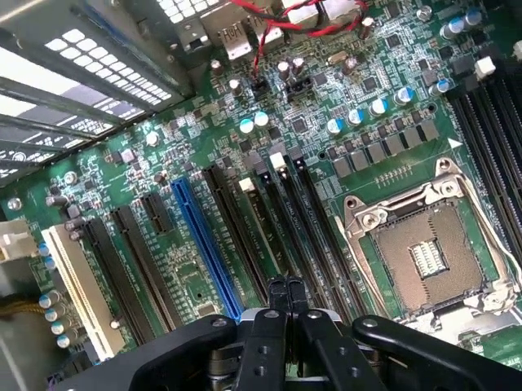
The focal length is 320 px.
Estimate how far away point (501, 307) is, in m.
0.18
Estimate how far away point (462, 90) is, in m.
0.16
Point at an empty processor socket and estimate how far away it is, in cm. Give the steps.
Pixel: (424, 252)
Opposite edges: (364, 273), (489, 223)
Size in pixels = sqrt((489 - 364)^2 + (273 - 223)^2) = 135 px
Real size: about 7.5 cm
Depth = focal length * real size / size in pixels = 320 * 7.5 / 135 = 17.8 cm
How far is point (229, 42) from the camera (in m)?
0.17
